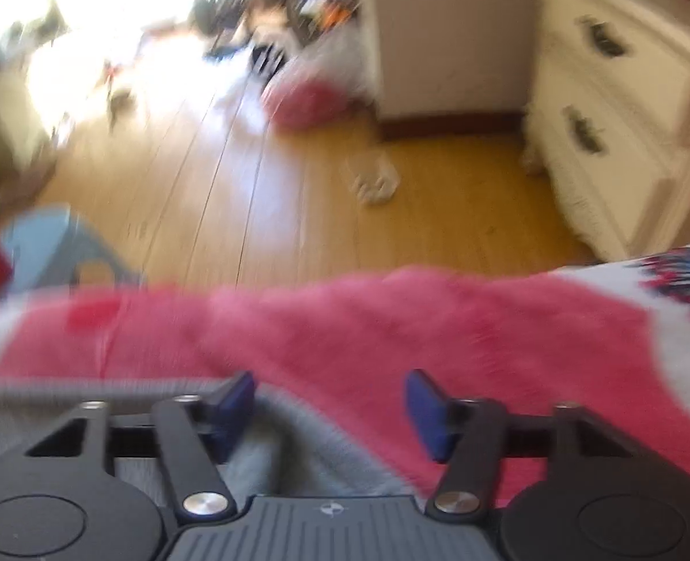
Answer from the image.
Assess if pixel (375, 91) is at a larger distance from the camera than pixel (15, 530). yes
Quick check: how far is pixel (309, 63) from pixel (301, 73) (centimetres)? ~4.7 centimeters
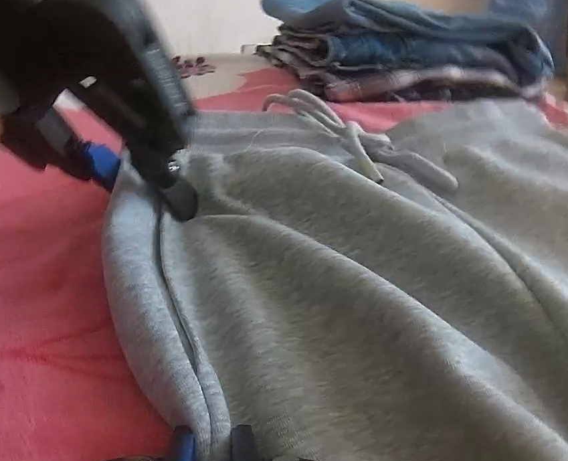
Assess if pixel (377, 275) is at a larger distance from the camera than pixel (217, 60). no
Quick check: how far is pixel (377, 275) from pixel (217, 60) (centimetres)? ~37.8 centimeters
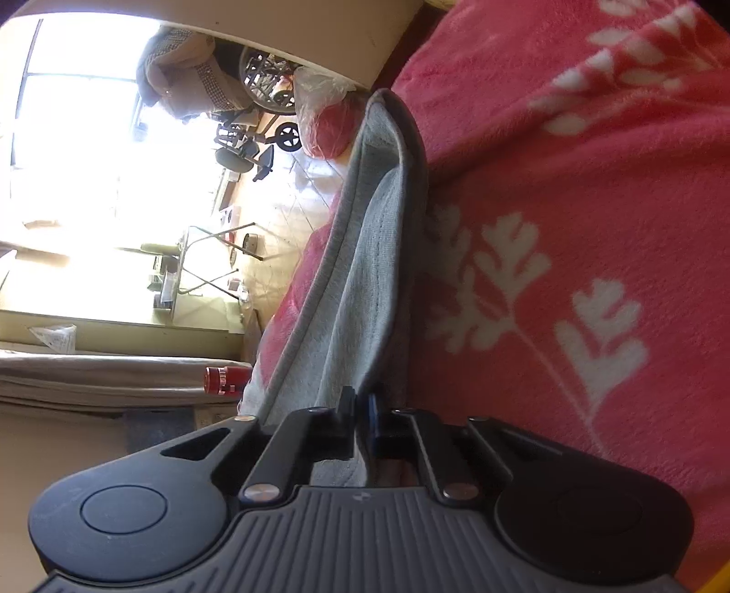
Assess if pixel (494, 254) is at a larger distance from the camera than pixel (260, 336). no
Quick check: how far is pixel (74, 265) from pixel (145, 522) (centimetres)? ~239.2 centimeters
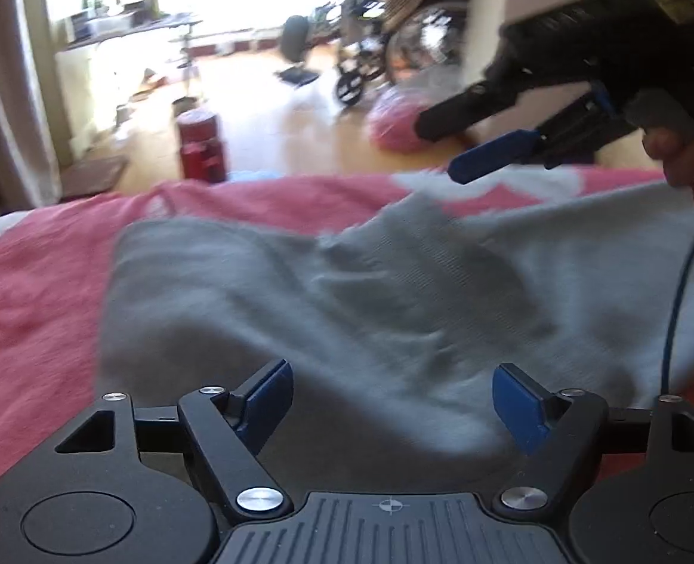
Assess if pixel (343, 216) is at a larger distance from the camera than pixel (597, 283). yes
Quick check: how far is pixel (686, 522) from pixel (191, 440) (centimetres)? ~9.1 centimeters
